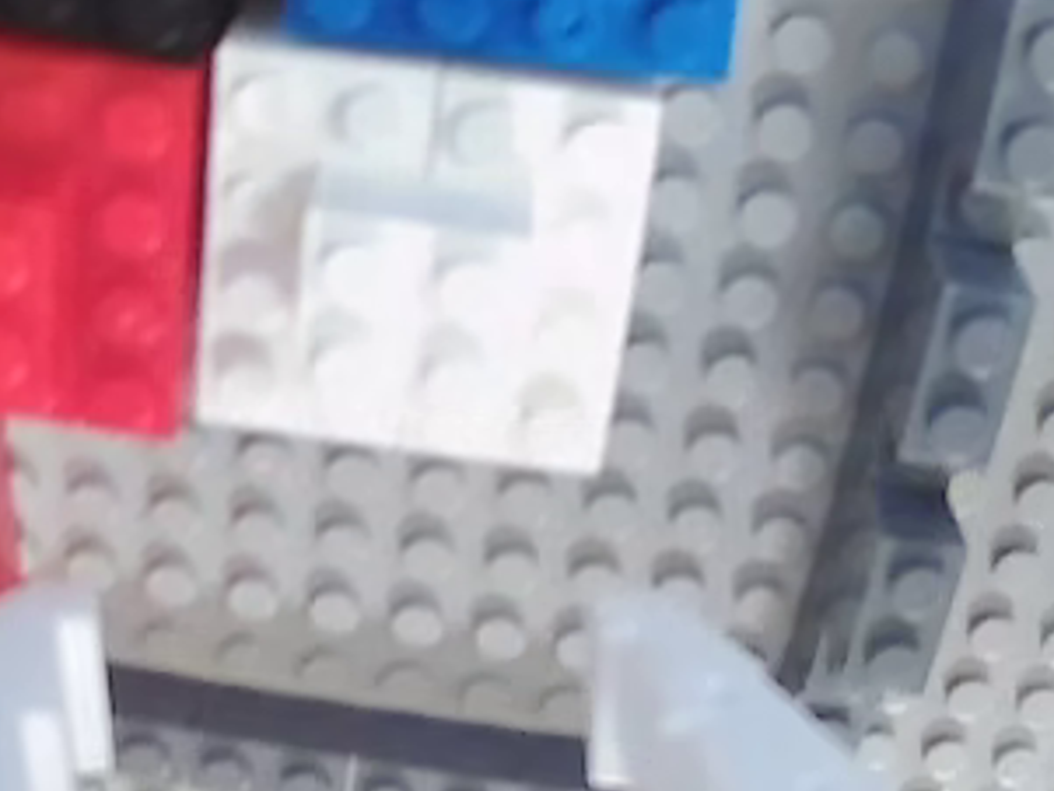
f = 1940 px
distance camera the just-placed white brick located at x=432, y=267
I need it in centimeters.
13.5
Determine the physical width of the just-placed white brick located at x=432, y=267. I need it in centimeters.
3.2
